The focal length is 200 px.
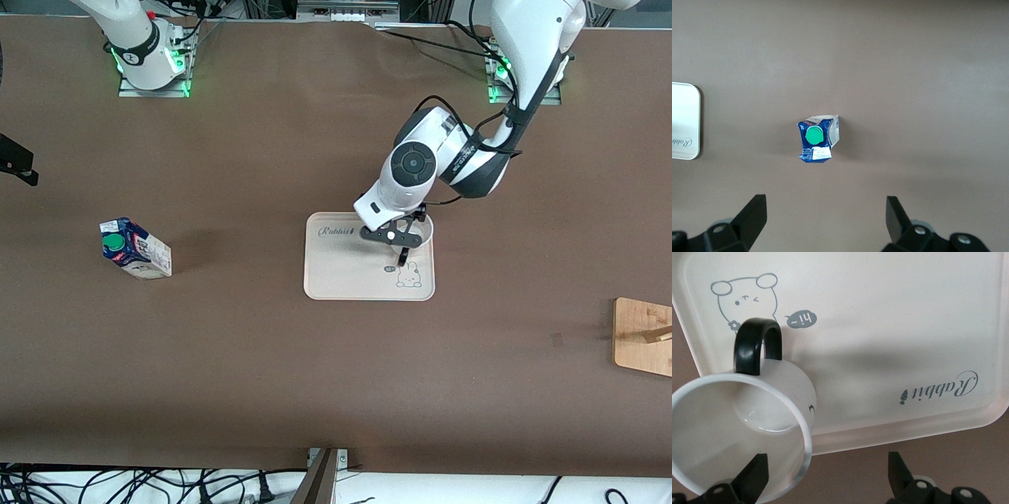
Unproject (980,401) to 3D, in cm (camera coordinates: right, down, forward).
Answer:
(15.4, 2.3, 22.4)

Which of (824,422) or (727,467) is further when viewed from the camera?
(824,422)

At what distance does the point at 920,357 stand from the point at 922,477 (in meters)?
0.142

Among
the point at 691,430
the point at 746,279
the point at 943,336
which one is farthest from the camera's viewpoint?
the point at 943,336

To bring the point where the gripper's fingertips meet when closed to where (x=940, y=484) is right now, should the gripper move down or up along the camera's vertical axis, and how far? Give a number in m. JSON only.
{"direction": "down", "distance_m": 0.069}

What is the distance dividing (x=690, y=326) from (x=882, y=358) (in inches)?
7.16

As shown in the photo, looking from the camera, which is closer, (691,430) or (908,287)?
(691,430)

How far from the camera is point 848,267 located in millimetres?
181

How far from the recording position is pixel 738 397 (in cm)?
19.8

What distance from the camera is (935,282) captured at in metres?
0.188

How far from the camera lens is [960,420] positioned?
0.227 m

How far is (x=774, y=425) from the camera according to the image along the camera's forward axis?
215mm

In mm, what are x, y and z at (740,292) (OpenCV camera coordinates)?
(-91, -79, 182)

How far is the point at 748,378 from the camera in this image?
11.9cm

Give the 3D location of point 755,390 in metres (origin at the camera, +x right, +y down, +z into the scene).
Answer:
(-0.087, 0.011, 0.205)

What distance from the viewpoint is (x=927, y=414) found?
0.226 m

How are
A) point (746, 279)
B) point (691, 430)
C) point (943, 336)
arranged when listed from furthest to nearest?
point (943, 336), point (746, 279), point (691, 430)

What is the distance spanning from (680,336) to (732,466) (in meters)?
0.133

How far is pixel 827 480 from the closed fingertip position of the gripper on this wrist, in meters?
0.099

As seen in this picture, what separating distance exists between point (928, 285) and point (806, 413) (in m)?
0.161

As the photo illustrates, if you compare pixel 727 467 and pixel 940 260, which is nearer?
pixel 727 467

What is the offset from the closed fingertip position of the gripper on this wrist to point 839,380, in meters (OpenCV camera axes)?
(0.008, -0.062, 0.045)

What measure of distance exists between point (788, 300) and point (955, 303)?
0.521ft

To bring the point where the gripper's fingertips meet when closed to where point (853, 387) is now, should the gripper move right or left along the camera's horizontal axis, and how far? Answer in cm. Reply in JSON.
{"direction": "right", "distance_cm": 2.3}

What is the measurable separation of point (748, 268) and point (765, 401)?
12.4 centimetres

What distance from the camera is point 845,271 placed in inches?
7.15

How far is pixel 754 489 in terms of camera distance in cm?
12.8
